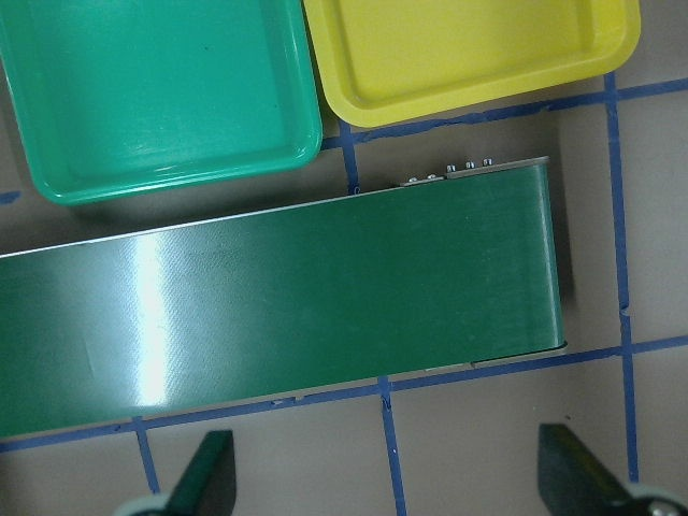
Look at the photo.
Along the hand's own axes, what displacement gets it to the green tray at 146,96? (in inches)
You'd move 7.4 in to the left, 6.6 in up and 11.6 in forward.
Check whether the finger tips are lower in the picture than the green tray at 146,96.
Yes.
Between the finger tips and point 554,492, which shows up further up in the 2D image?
In the 2D image, the finger tips appear further up.
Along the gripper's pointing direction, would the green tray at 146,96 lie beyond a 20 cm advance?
Yes.
